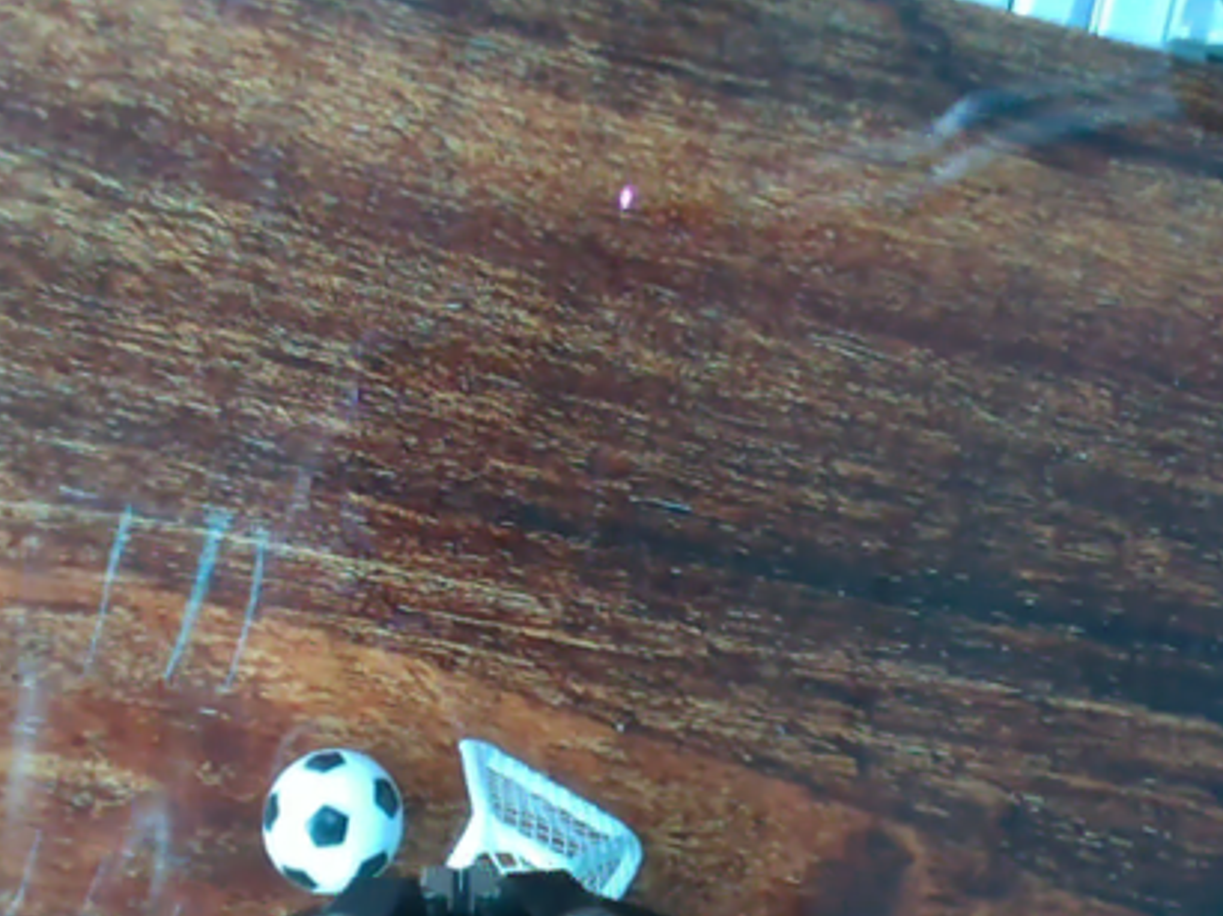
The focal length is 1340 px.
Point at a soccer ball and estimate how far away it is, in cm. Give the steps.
Position in the image: (335, 804)
Endpoints: (263, 822), (401, 822)
Apparent size = 401 - 263 = 138 px
Actual size ≈ 3.4 cm
Depth = focal length · actual size / apparent size = 1340 · 3.4 / 138 = 33.0 cm
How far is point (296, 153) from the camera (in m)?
0.344
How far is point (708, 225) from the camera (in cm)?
35.5
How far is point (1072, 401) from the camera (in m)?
0.370
